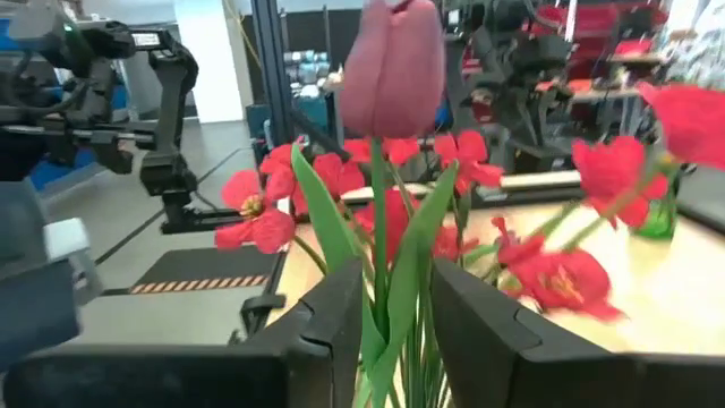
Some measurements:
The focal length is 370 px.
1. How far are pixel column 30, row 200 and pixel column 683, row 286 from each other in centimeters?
About 166.4 centimetres, straight-line.
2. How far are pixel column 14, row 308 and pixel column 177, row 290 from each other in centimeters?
About 98.0 centimetres, straight-line.
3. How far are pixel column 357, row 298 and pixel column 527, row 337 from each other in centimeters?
About 3.5 centimetres, straight-line.
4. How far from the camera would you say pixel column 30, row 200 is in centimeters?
Close to 117.1 centimetres.
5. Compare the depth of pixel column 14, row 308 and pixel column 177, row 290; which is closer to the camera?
Pixel column 14, row 308 is the nearer one.
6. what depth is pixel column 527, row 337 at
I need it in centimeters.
Approximately 6.2 centimetres.
